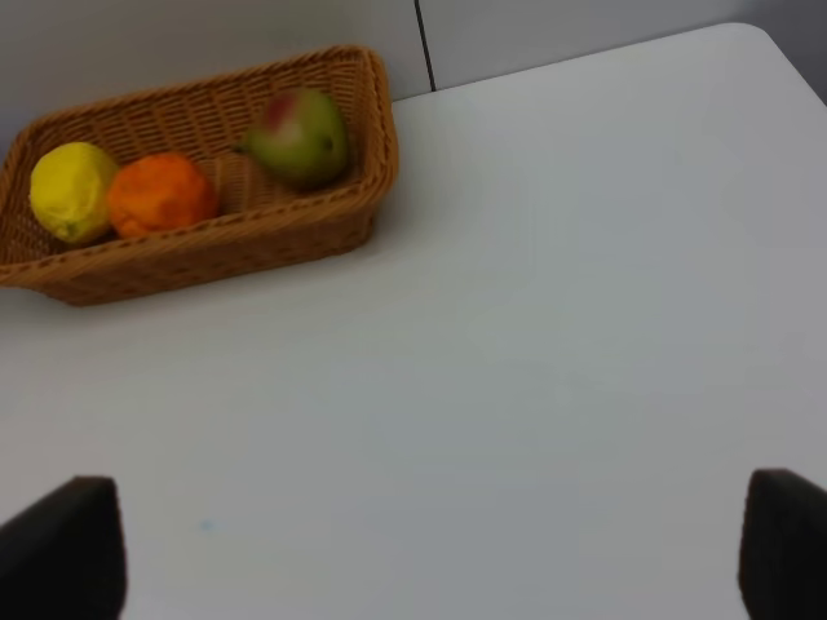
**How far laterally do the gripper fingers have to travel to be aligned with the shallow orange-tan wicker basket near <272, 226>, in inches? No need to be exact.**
Left 4 in.

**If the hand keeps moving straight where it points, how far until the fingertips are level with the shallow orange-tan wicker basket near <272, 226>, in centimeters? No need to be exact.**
About 38 cm.

